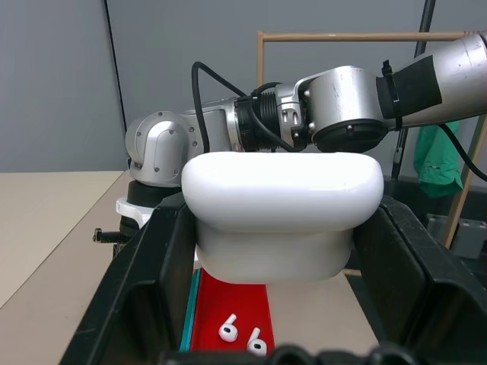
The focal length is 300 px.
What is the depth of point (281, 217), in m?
0.075
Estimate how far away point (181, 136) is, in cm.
26.7
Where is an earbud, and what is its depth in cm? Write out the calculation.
Location: (229, 332)
Endpoints: (228, 318), (228, 341)
Size in pixels = 341 - 318 = 23 px
Actual size ≈ 2.3 cm
Depth = focal length * actual size / size in pixels = 300 * 2.3 / 23 = 30.0 cm
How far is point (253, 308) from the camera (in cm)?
31.3
